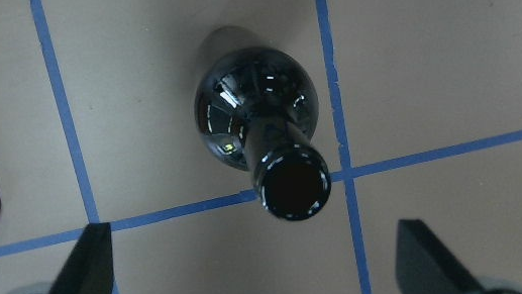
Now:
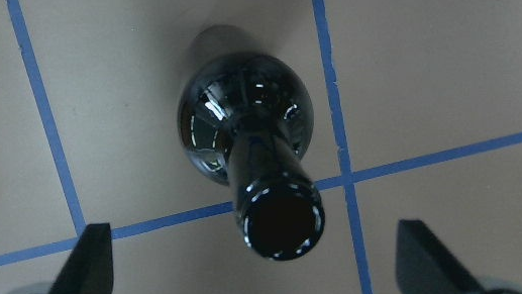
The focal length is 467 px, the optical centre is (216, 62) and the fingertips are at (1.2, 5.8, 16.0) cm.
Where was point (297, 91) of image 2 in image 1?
[304, 83]
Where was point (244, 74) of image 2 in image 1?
[256, 66]
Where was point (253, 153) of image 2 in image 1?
[265, 135]
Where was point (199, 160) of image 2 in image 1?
[214, 144]
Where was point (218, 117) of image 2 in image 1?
[232, 105]
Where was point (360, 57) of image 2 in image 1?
[361, 58]
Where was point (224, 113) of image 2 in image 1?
[238, 101]
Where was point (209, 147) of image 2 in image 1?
[225, 131]
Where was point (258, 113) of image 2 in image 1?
[270, 100]
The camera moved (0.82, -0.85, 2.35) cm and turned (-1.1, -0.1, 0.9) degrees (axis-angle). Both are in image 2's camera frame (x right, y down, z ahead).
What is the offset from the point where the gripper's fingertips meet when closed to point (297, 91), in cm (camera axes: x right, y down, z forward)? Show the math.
In image 1: (304, 83)
Lens distortion: small
With the camera's turn undone = (304, 83) rotated by (1.1, 0.1, -0.9) degrees = (305, 73)
Disparity in y = 73 − 91 = -18 px
Pixels from centre = 73 − 62 = 11 px
Depth = (focal length × move down − pixels from centre × move ahead) / disparity = (467 × (-0.85) − 11 × 2.35) / (-18) = (-396.95 − 25.85) / (-18) = -422.8 / (-18) = 23.5 cm
Right of the camera = (x − centre x) × depth / focal length = (297 − 216) × 23.5 / 467 = 4.1 cm
Down from the camera = (y − centre y) × depth / focal length = (91 − 62) × 23.5 / 467 = 1.5 cm
From the fingertips = (right, down, depth) − fingertips = (4.1, 1.5, 23.5) − (1.2, 5.8, 16.0) = (2.9, -4.3, 7.5) cm
Between the fingers? no
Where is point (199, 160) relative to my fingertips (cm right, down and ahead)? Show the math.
In image 1: (214, 144)
Lens distortion: small
With the camera's turn undone = (214, 144) rotated by (1.1, 0.1, -0.9) degrees = (216, 135)
Disparity in y = 135 − 160 = -25 px
Pixels from centre = 135 − 62 = 73 px
Depth = (focal length × move down − pixels from centre × move ahead) / disparity = (467 × (-0.85) − 73 × 2.35) / (-25) = (-396.95 − 171.55) / (-25) = -568.5 / (-25) = 22.7 cm
Right of the camera = (x − centre x) × depth / focal length = (199 − 216) × 22.7 / 467 = -0.8 cm
Down from the camera = (y − centre y) × depth / focal length = (160 − 62) × 22.7 / 467 = 4.8 cm
From the fingertips = (right, down, depth) − fingertips = (-0.8, 4.8, 22.7) − (1.2, 5.8, 16.0) = (-2.0, -1.0, 6.7) cm
Between the fingers? no
